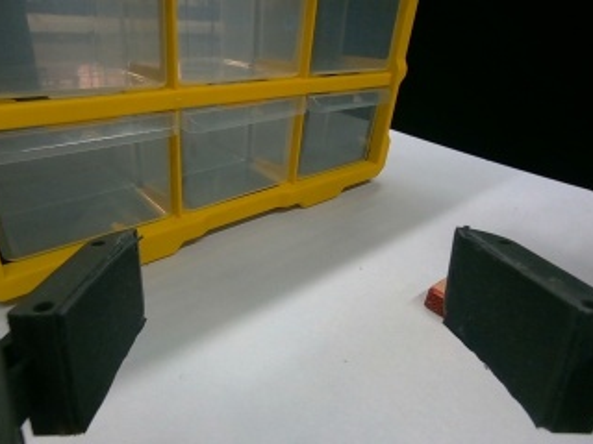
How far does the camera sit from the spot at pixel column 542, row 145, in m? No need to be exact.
Its depth is about 0.96 m.
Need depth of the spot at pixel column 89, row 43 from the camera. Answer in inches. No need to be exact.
Around 8 in.
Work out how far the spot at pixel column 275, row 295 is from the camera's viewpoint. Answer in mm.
Approximately 276 mm.
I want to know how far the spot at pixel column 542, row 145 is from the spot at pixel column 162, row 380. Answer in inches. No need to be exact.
roughly 40 in
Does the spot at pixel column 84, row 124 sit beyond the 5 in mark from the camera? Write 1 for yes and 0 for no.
1
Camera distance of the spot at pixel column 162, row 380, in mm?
About 202 mm from the camera.
